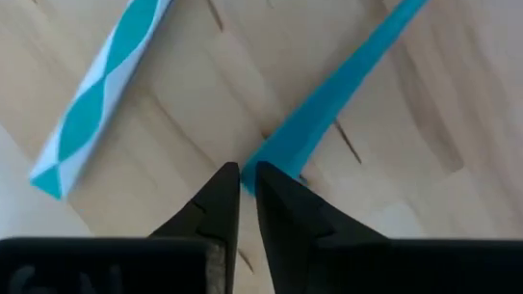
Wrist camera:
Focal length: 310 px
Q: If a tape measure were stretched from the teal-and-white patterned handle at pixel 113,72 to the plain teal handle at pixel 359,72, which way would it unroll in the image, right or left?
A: right
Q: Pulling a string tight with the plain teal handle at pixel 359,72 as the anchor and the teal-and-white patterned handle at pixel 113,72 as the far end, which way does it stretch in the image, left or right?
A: left
